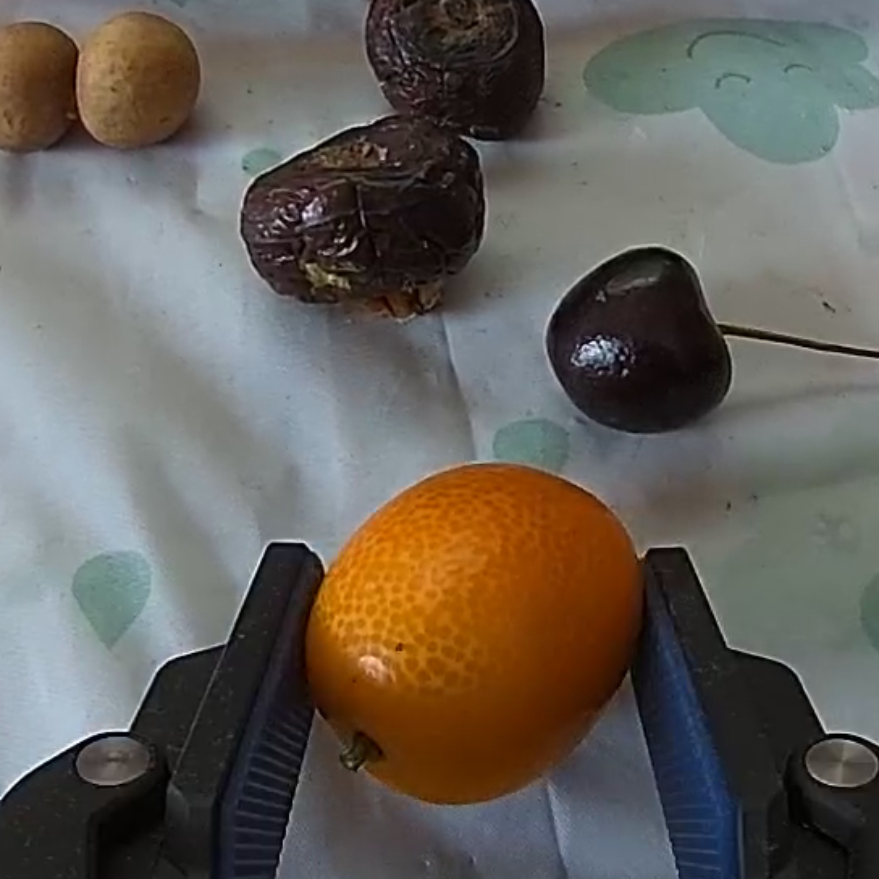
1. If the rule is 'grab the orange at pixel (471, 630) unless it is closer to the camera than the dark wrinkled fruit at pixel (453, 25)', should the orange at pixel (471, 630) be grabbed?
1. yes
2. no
2.
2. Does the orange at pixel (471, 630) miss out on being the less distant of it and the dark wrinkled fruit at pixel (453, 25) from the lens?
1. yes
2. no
2.
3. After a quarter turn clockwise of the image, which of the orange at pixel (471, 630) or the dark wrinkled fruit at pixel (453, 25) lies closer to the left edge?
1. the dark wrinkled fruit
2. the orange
2.
